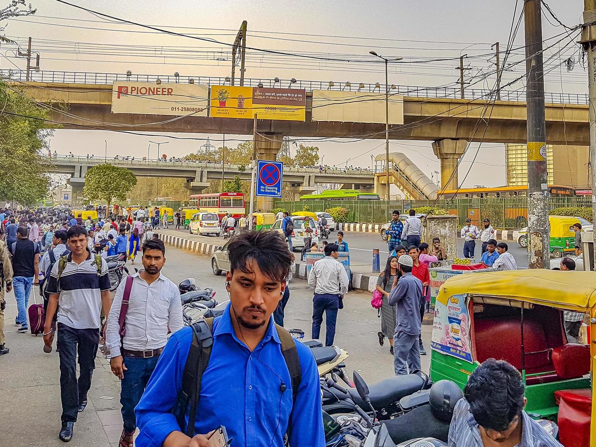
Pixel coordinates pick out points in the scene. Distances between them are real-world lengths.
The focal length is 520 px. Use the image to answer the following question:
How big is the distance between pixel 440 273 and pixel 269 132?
31707mm

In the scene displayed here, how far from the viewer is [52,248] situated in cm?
883

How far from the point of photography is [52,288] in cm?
483

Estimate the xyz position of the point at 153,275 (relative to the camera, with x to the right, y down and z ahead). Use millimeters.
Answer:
(-1185, 425, 4235)

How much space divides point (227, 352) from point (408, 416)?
78.1 inches

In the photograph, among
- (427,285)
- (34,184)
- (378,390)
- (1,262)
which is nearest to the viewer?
(378,390)

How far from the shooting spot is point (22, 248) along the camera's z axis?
8822 mm

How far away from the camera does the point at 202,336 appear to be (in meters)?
1.71

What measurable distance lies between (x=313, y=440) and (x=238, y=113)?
115 ft

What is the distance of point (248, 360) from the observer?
5.68 feet

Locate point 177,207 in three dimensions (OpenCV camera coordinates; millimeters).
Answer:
(-18198, -2440, 77599)

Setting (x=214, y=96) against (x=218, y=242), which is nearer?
(x=218, y=242)

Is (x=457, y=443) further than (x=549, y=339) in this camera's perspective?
No

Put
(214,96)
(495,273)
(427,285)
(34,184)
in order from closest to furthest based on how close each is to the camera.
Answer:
(495,273) < (427,285) < (34,184) < (214,96)

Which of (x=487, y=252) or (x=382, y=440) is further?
(x=487, y=252)

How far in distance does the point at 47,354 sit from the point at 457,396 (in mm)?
6342

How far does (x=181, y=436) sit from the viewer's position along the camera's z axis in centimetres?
162

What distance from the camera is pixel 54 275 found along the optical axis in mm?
4924

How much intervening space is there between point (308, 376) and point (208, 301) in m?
5.39

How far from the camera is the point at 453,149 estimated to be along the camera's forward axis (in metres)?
42.3

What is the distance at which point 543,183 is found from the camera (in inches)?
403

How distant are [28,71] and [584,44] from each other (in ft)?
101

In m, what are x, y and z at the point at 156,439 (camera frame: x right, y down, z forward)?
(-0.45, 0.69, 1.65)
